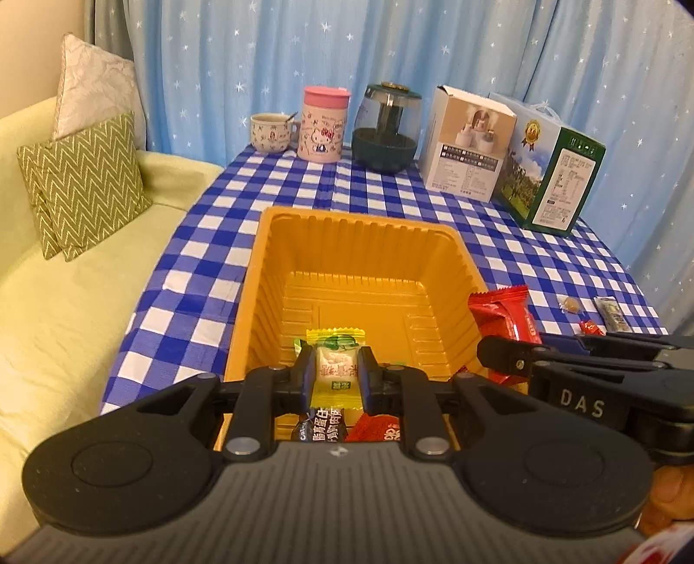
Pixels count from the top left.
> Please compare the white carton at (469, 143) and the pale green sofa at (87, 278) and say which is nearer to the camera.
white carton
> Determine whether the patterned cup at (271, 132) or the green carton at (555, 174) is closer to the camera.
green carton
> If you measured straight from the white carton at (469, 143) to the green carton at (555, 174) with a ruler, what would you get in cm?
16.3
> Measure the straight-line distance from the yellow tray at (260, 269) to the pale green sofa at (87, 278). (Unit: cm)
78.4
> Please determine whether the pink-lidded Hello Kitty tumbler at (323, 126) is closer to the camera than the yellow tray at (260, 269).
No
